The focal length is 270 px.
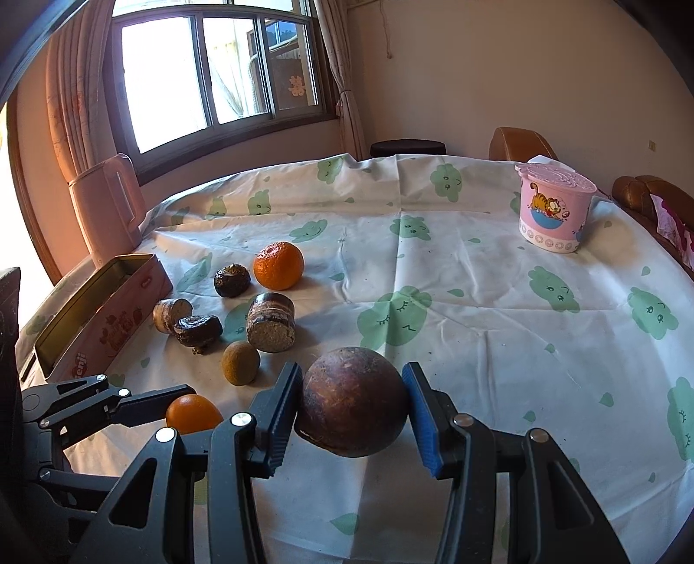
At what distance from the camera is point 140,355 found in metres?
0.186

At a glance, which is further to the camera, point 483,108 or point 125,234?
point 483,108

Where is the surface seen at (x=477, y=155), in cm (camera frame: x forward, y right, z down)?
(186.9, 110.0, -124.4)

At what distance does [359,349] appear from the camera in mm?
110

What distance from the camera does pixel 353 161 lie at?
38.3 centimetres

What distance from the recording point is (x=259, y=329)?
0.535ft

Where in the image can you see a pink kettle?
[108, 204]

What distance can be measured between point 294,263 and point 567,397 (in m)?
0.230

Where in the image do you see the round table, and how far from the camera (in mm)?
(477, 304), 188 mm

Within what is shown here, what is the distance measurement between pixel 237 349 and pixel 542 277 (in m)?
0.263

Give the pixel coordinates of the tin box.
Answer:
[99, 313]

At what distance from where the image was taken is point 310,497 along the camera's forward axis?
0.101 meters

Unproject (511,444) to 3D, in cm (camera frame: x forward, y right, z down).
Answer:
(6.4, 5.2, 4.7)

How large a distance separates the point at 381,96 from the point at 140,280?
8.342 ft

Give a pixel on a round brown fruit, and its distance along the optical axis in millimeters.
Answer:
(353, 401), 89 millimeters

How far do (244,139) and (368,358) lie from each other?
1688 mm

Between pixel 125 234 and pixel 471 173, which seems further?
pixel 125 234

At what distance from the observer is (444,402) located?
8.6 centimetres

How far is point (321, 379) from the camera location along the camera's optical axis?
0.098m

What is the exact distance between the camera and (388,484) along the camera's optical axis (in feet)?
0.335

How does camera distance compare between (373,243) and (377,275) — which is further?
(373,243)
